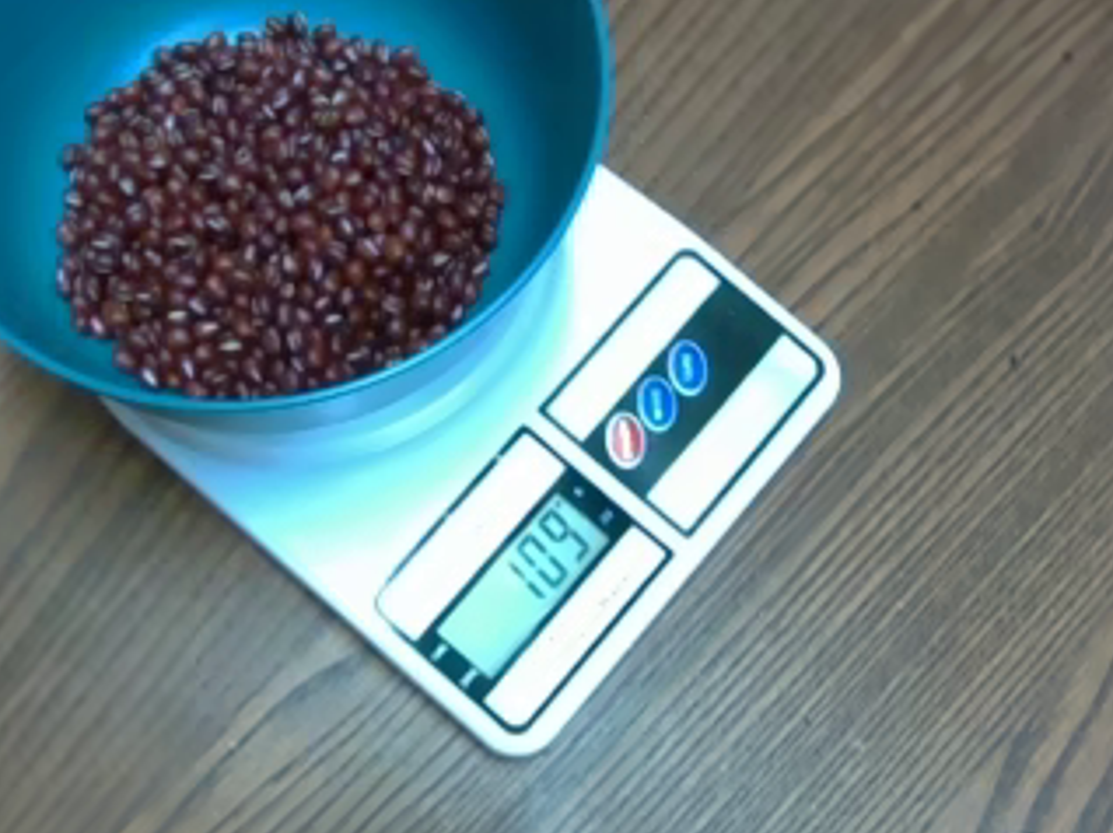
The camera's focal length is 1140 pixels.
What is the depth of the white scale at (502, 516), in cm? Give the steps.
Actual span: about 15.0 cm
Edge pixels: (315, 589), (654, 207)
Span in pixels = sqrt((654 - 315)^2 + (589 - 207)^2) = 511 px
Distance = focal length * actual span / span in pixels = 1140 * 15.0 / 511 = 33.5 cm
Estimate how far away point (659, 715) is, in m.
0.321
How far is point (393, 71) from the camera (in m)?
0.319
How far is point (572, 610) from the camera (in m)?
0.313
